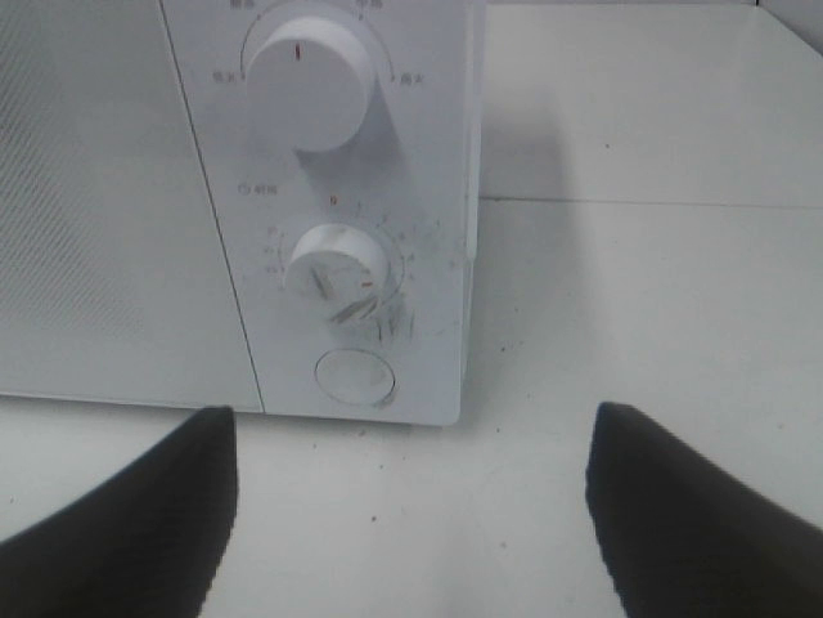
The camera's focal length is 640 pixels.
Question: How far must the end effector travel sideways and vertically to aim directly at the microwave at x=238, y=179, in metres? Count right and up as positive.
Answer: (-0.060, 0.024)

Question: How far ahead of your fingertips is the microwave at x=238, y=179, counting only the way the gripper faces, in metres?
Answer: 0.132

